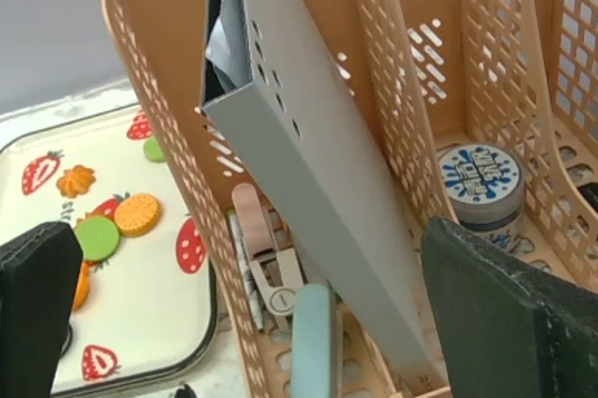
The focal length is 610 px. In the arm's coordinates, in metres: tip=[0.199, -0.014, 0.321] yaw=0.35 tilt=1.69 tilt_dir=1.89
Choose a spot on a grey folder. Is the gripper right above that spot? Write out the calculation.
Grey folder: at (295, 127)
Where the gripper would land: below the image
Gap right in the image ≈ 0.007 m
Gap up in the image ≈ 0.085 m
Image right, in the arm's axes = (cos(yaw), sin(yaw)) = (cos(0.35), sin(0.35)) = (0.939, 0.343)
Image up, in the arm's axes = (-sin(yaw), cos(yaw)) = (-0.343, 0.939)
Move = gap right × image right + gap up × image up = 0.007 × (0.939, 0.343) + 0.085 × (-0.343, 0.939) = (-0.023, 0.082) m
Target = tip + move = (0.199, -0.014) + (-0.023, 0.082) = (0.176, 0.068) m
Length of the move = √((-0.023)² + 0.082²) = 0.085 m
Lined up (within 0.02 m)? 0.085 ≥ 0.02, so no
